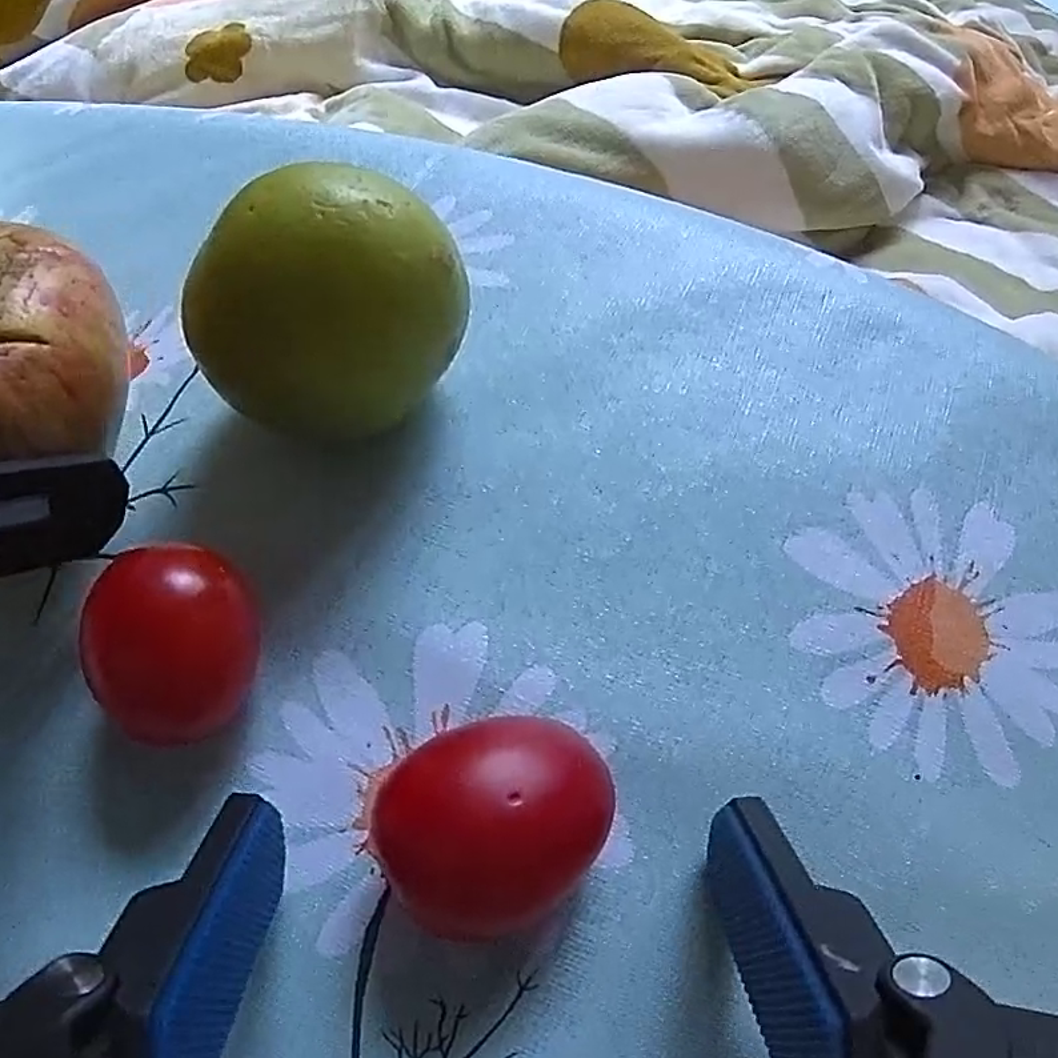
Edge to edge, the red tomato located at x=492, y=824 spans 35mm.
